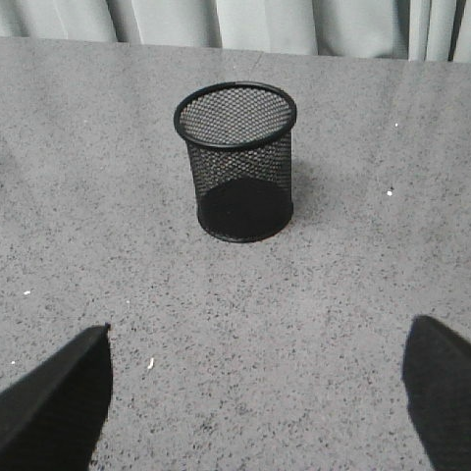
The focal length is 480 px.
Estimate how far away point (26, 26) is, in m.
0.730
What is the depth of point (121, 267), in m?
0.373
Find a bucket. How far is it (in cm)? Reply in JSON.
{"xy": [237, 162], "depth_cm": 32.8}
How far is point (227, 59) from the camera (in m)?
0.629
